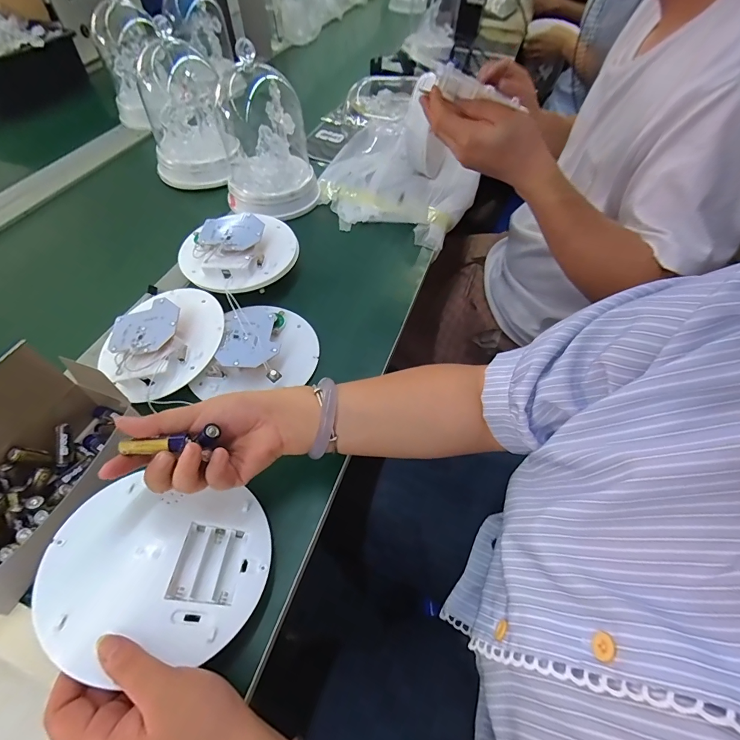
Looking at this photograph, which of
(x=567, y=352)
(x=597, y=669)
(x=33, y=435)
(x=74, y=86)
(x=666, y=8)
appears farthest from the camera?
(x=74, y=86)

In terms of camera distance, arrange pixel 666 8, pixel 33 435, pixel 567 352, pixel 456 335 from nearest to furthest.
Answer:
1. pixel 567 352
2. pixel 33 435
3. pixel 666 8
4. pixel 456 335

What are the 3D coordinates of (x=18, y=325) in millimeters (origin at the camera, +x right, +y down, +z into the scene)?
(-570, -72, 601)

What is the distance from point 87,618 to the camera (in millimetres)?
243

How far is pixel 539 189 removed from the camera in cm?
39.3

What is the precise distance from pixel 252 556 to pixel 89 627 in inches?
4.26

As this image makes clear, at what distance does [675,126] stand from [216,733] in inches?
24.20

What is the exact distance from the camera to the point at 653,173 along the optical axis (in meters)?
0.39

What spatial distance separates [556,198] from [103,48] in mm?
833

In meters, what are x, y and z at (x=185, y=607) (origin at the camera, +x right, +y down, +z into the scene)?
(-0.134, 0.172, 0.269)

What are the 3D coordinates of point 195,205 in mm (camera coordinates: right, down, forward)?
(-306, -288, 649)

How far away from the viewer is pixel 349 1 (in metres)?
1.22

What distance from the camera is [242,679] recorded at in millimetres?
265

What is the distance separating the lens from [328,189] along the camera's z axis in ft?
2.10

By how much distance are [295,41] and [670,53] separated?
0.99 m

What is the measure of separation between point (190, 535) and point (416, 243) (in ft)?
1.57

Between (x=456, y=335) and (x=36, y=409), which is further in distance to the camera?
(x=456, y=335)

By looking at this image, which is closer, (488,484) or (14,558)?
(14,558)

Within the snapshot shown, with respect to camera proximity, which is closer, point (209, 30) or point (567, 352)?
point (567, 352)

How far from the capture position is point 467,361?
72.3 cm

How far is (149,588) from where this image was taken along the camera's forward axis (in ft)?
0.88

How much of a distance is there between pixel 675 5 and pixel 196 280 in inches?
27.19

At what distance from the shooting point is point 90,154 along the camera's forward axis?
0.72m
